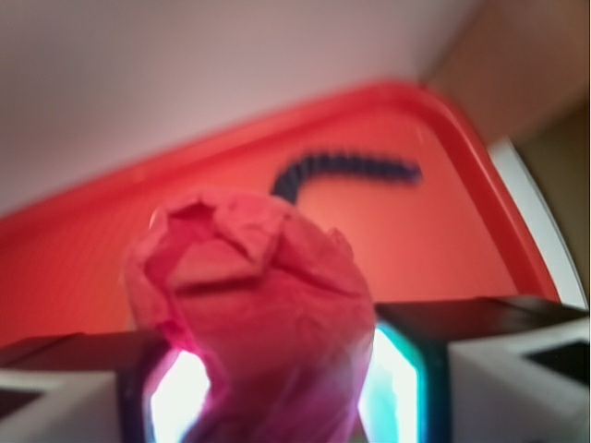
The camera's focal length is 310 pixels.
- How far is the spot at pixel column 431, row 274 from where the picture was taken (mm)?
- The depth is 201 mm.
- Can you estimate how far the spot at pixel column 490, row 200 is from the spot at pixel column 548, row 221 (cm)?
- The distance is about 5.7 cm.
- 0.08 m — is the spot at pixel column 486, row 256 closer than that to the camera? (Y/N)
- N
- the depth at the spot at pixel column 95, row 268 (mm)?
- It's about 194 mm away.
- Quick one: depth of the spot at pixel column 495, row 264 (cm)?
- That's 20.5 cm.
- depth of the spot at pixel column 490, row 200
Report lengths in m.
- About 0.206 m from the camera.
